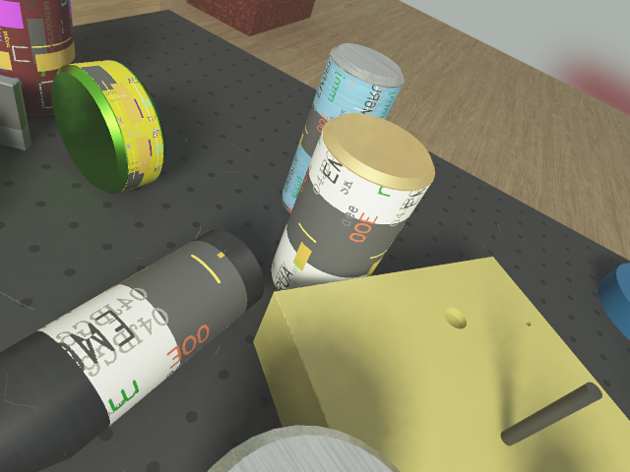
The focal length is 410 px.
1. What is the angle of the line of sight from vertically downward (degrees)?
48 degrees
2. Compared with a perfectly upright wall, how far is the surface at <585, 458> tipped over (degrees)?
90 degrees
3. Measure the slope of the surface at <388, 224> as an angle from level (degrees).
90 degrees
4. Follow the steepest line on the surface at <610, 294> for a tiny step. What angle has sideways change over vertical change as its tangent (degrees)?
0 degrees
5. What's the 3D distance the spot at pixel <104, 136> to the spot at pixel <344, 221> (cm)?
15.7 centimetres
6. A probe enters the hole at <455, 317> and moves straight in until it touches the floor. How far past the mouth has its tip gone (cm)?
0.6 centimetres
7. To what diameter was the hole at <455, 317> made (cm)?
1.5 centimetres
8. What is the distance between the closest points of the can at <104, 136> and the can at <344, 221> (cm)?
9.4 centimetres
